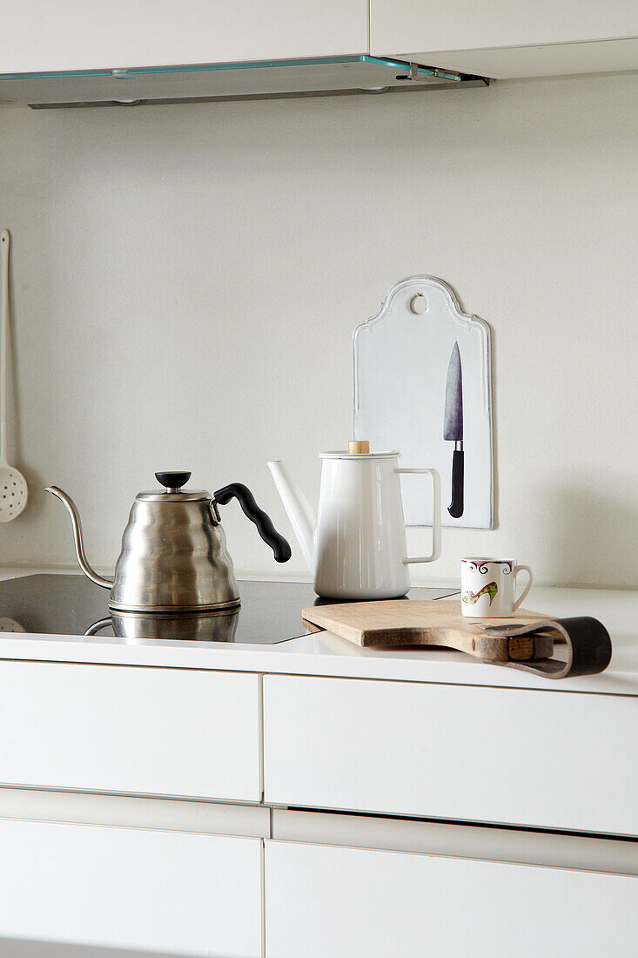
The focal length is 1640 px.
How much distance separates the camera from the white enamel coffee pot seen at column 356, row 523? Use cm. approx. 202 cm
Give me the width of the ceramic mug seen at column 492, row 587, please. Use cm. approx. 8 cm
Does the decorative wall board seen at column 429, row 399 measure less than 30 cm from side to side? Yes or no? yes
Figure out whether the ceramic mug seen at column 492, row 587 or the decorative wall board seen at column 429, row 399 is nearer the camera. the ceramic mug
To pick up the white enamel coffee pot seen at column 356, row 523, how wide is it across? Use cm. approx. 19 cm
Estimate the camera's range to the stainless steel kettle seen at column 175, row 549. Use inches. approx. 78 in
